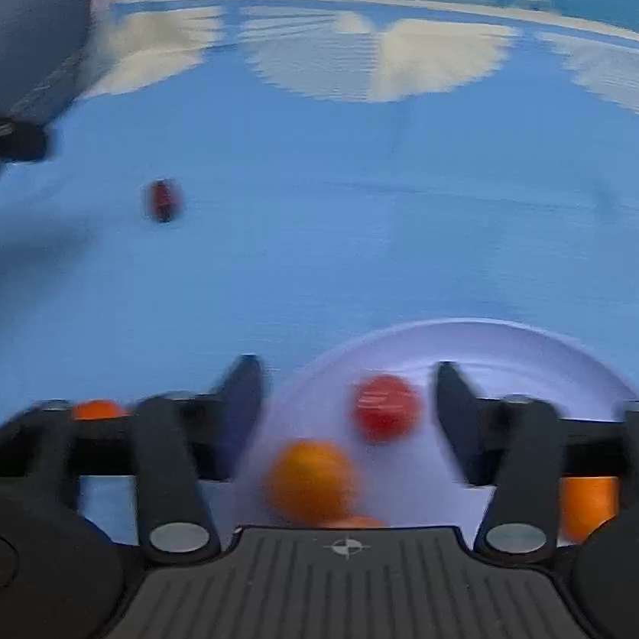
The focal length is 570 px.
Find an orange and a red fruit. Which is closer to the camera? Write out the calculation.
Orange: pixel (313, 479), depth ≈ 21.7 cm
Red fruit: pixel (385, 400), depth ≈ 25.2 cm
Depths: 21.7 < 25.2
Closer to the camera: orange
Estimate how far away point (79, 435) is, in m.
0.08
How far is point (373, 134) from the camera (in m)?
0.45
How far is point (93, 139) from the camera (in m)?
0.48
